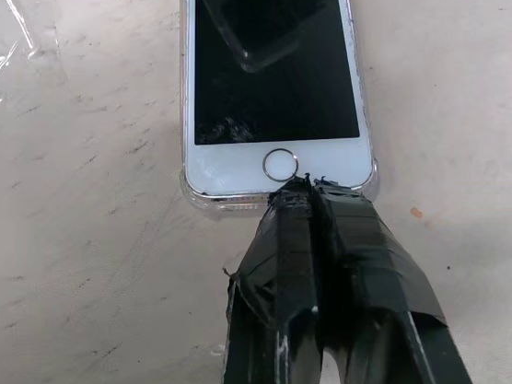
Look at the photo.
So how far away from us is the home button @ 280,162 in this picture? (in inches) From the viewpoint of this photo, the home button @ 280,162 is 4.4 inches away.
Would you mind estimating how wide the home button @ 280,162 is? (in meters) The breadth of the home button @ 280,162 is about 0.011 meters.
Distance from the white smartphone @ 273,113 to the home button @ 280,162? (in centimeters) The real-world distance between the home button @ 280,162 and the white smartphone @ 273,113 is approximately 1.7 centimeters.
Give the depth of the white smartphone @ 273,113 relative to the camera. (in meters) The white smartphone @ 273,113 lies at roughly 0.117 meters from the camera.
